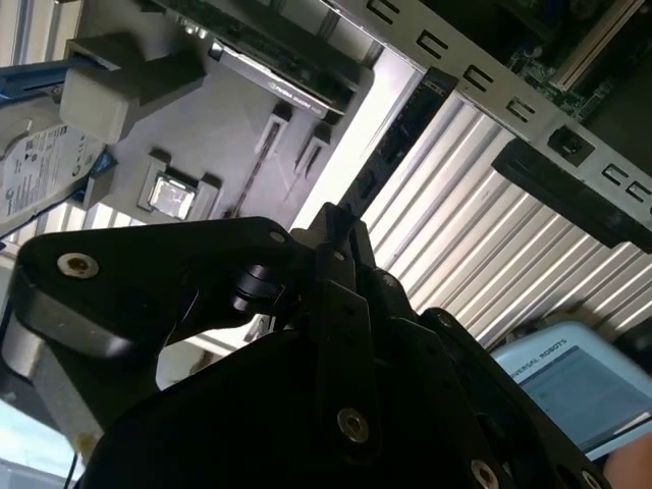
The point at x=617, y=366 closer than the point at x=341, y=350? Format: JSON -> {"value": false}
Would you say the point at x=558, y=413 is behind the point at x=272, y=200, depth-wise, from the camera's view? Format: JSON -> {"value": true}
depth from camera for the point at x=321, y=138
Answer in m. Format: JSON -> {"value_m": 0.310}
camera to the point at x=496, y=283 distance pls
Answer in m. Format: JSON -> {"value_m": 0.404}
